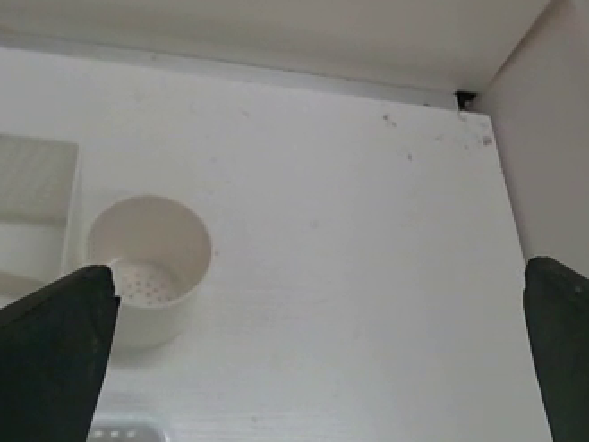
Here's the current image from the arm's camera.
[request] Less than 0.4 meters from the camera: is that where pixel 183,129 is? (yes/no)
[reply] no
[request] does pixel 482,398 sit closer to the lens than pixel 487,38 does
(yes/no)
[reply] yes
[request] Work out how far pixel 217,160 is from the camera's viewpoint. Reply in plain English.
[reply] Looks like 0.569 meters.
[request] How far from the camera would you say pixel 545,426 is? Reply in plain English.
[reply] About 0.526 meters.
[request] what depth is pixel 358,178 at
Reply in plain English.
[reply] Around 0.596 meters.
